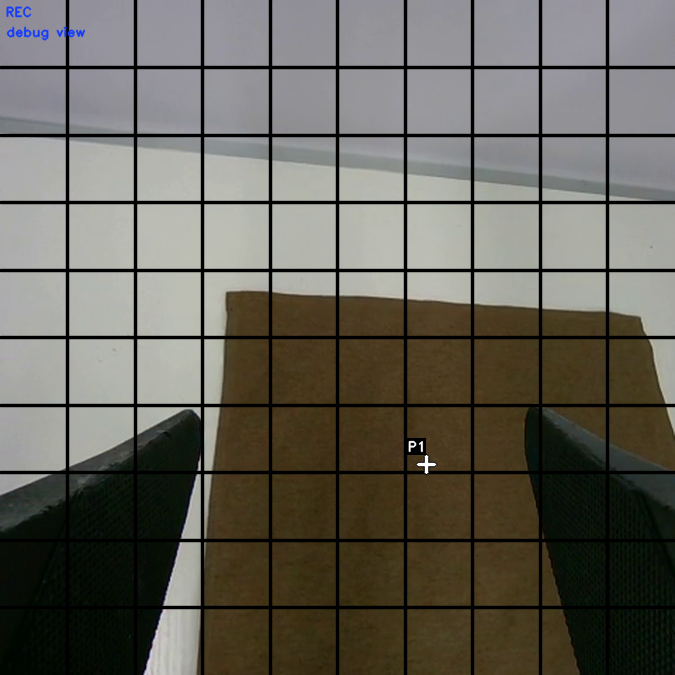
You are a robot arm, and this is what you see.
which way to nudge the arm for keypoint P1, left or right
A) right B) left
A
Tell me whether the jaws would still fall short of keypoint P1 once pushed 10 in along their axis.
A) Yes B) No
B
